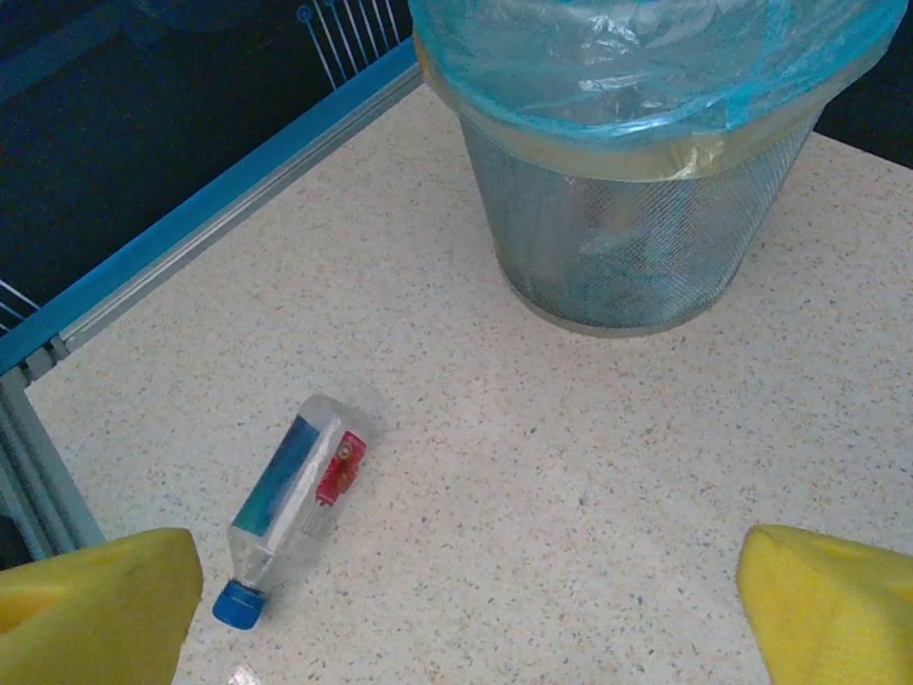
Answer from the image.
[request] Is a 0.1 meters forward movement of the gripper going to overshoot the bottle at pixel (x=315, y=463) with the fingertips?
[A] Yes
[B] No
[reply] B
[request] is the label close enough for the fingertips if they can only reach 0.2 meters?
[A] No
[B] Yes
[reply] A
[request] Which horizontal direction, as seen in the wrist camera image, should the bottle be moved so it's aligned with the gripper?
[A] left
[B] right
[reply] B
